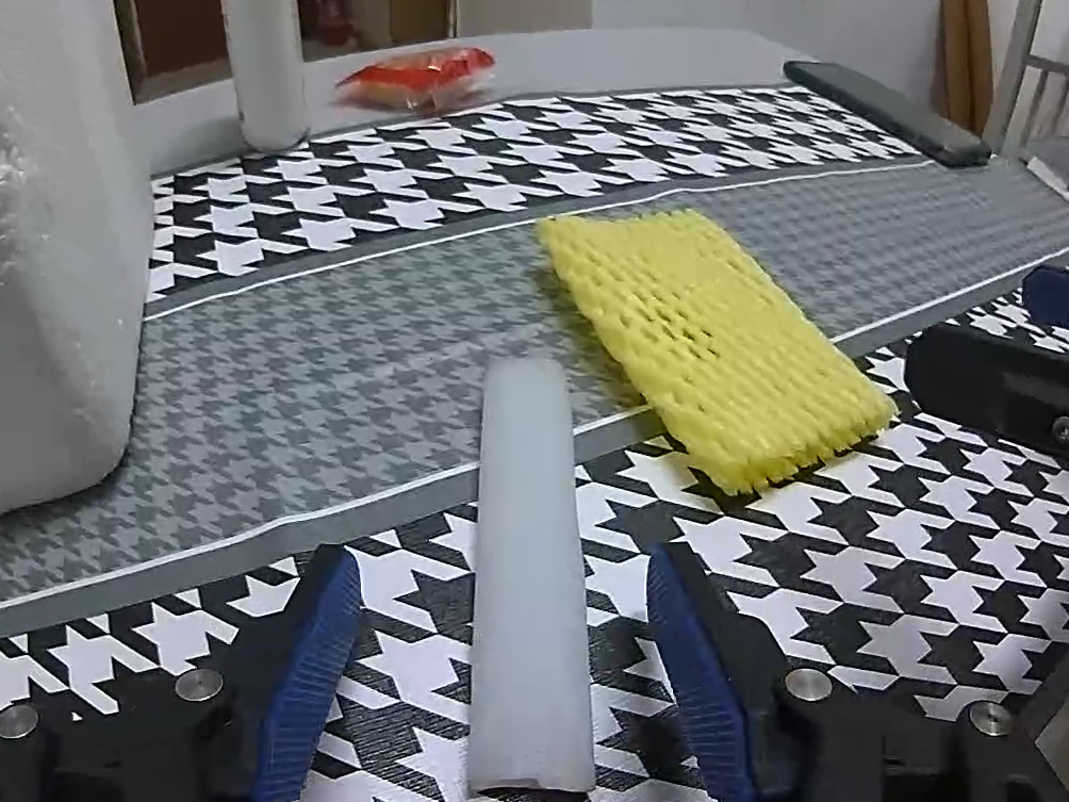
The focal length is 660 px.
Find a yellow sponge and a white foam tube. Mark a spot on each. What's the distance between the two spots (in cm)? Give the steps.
Yellow sponge: at (741, 378), depth ≈ 16.9 cm
White foam tube: at (528, 738), depth ≈ 10.7 cm
Difference in the image plane ≈ 8.9 cm
Depth difference = 16.9 - 10.7 = 6.2 cm
Total distance = √(difference in the image plane² + depth difference²) = √(8.9² + 6.2²) = 10.8 cm
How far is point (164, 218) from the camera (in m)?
0.261
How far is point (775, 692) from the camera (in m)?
0.073
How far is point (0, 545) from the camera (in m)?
0.138
